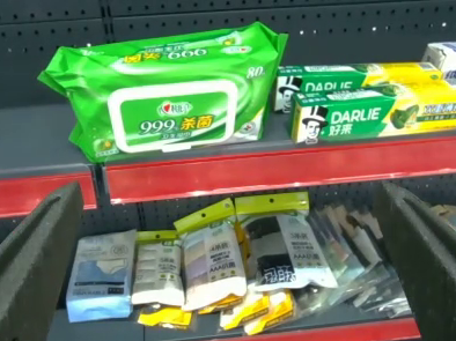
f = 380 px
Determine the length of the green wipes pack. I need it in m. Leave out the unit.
0.176
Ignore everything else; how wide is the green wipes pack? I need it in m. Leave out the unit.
0.102
